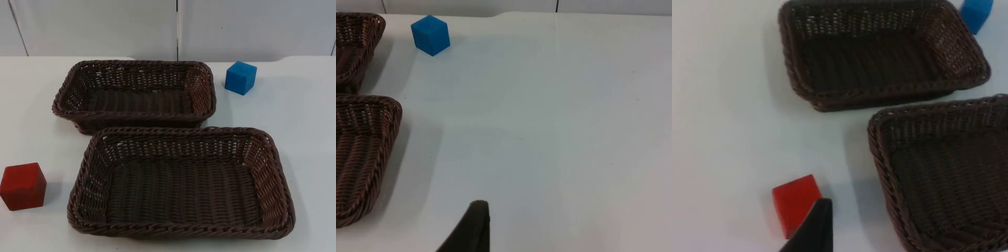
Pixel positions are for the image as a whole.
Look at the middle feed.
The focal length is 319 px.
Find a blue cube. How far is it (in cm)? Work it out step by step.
Pixel: (430, 34)
Edges: (415, 44), (447, 26)
Span in the image = sqrt((447 - 415)^2 + (44 - 26)^2) = 37 px
Physical span: about 7.3 cm
Depth = focal length * physical span / span in the image = 319 * 7.3 / 37 = 62.9 cm
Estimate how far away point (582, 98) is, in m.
0.551
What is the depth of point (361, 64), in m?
0.512
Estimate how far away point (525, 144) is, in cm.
48.7
